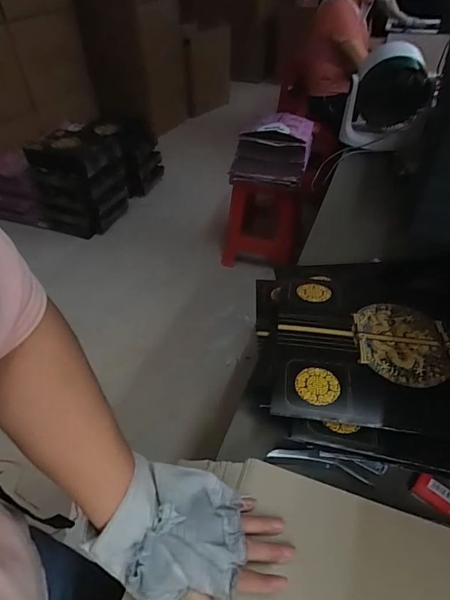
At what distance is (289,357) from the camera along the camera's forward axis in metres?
0.542

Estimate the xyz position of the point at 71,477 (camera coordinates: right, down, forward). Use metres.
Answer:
(-0.131, 0.152, 0.341)

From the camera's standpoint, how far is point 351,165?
1.307 m

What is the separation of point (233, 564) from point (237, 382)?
1.294 metres

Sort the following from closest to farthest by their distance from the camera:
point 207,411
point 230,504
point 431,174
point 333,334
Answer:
point 230,504 < point 333,334 < point 431,174 < point 207,411

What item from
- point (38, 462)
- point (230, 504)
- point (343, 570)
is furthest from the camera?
point (343, 570)

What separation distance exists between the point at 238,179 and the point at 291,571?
1.687m

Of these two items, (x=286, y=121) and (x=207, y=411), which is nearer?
(x=207, y=411)

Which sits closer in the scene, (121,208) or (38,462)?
(38,462)

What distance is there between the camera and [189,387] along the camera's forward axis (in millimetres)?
1660

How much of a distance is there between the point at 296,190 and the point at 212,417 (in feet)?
3.577

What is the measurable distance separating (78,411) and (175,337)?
55.77 inches

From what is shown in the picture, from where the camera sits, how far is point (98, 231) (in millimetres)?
2459

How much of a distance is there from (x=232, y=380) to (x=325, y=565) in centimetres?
120.4

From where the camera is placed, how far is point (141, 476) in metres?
0.383

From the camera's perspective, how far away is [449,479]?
46.2 cm

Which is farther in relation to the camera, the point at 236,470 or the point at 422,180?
the point at 422,180

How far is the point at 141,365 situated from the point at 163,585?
4.548ft

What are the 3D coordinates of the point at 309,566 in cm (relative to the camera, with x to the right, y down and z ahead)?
(9.7, 30.5, 45.4)

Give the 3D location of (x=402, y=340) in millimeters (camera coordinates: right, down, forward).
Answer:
(250, 57, 560)

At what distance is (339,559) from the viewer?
1.481 ft

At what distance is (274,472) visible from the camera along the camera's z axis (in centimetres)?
45.5

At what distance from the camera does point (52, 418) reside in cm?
32.1
